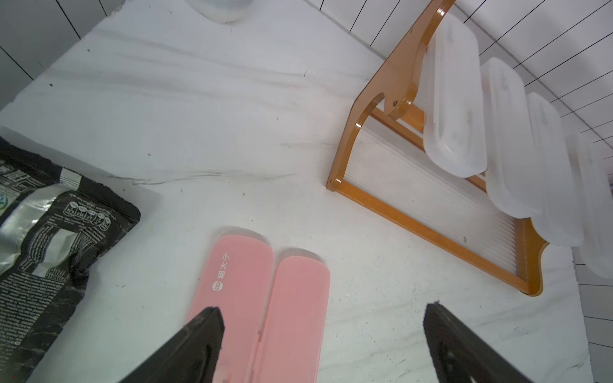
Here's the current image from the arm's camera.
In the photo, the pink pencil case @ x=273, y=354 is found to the left of the gripper.
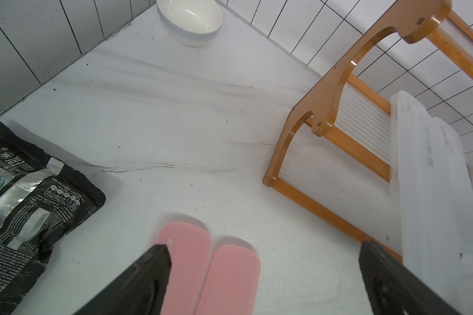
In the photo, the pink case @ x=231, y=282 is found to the left of the gripper.
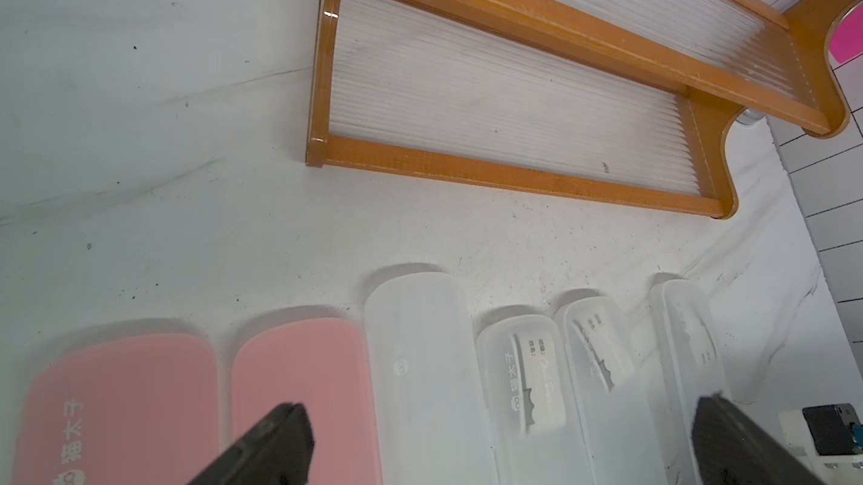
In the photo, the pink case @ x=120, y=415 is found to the left of the gripper.
